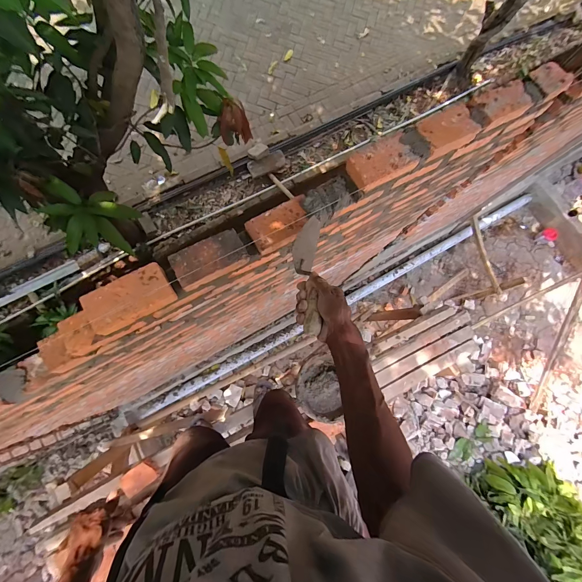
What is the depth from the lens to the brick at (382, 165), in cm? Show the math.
Edge pixels: (349, 176), (409, 148)
Real size across the line of sight ≈ 15.1 cm
Apparent size = √((409 − 349)² + (176 − 148)²) = 66 px
Focal length ≈ 300 px
Distance from the camera = focal length × real size ÷ apparent size = 300 × 15.1 ÷ 66 = 68.6 cm
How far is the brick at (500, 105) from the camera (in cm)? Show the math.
Edge pixels: (471, 116), (526, 93)
Real size across the line of sight ≈ 14.9 cm
Apparent size = √((526 − 471)² + (116 − 93)²) = 60 px
Distance from the camera = focal length × real size ÷ apparent size = 300 × 14.9 ÷ 60 = 74.5 cm
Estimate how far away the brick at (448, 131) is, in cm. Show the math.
Edge pixels: (430, 152), (481, 127)
Real size across the line of sight ≈ 13.5 cm
Apparent size = √((481 − 430)² + (152 − 127)²) = 57 px
Distance from the camera = focal length × real size ÷ apparent size = 300 × 13.5 ÷ 57 = 71.1 cm
